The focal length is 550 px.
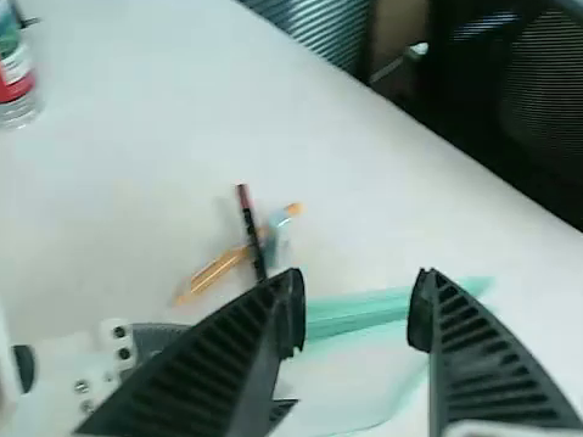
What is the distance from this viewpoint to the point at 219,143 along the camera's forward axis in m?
0.504

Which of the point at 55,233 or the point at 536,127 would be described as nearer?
the point at 55,233

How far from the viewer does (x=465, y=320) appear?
0.361ft

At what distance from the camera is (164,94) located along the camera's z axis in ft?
1.735

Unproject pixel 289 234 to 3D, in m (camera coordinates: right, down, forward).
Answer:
(-0.002, 0.013, 0.458)

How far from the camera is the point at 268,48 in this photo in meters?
0.584

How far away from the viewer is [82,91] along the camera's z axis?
1.705 feet

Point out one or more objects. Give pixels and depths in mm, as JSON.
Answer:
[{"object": "pouch", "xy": [358, 399], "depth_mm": 389}]

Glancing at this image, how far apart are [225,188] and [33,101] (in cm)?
18.1

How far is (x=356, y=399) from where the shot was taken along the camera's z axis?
0.389 meters

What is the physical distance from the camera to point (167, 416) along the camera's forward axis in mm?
88

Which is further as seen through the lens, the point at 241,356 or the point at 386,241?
the point at 386,241

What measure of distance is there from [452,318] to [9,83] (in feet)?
1.482

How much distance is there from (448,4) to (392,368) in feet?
1.389

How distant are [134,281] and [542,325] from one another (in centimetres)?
32.2

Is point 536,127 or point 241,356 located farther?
point 536,127

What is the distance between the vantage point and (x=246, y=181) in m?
0.482

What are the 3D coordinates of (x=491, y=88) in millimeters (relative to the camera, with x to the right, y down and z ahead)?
(238, -156, 635)
